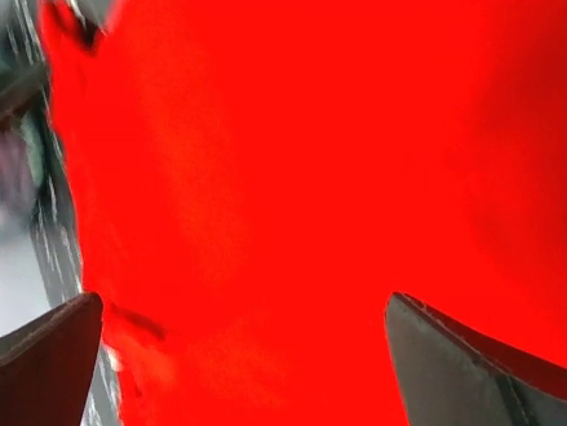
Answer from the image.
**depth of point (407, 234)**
0.212 m

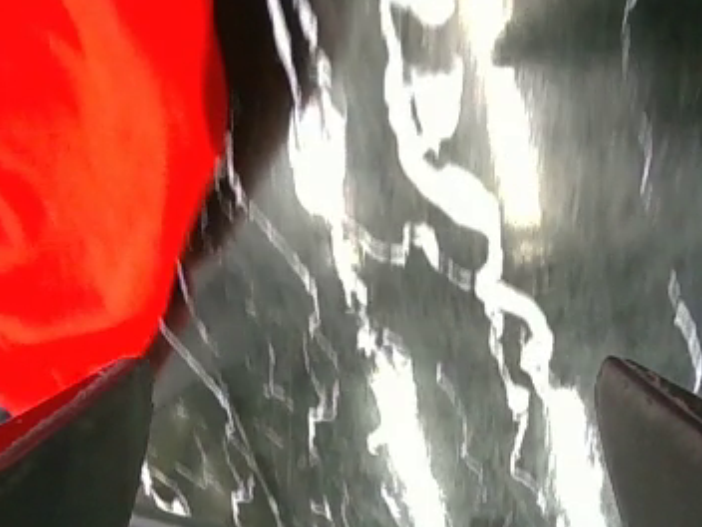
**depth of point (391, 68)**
0.205 m

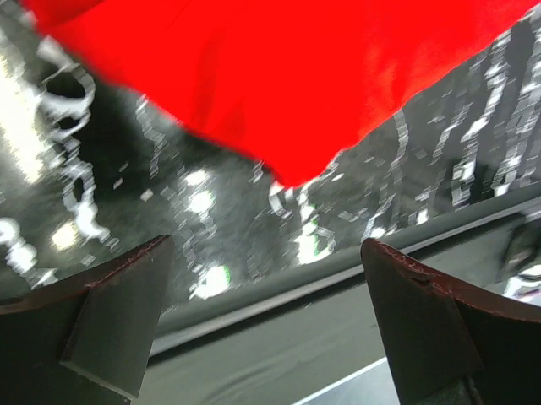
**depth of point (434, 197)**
0.277 m

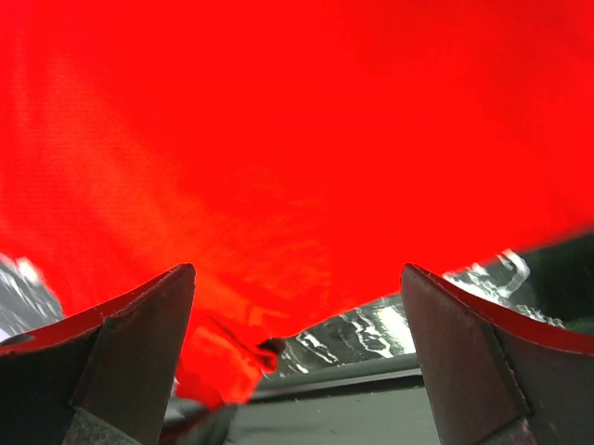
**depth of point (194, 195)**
0.282 m

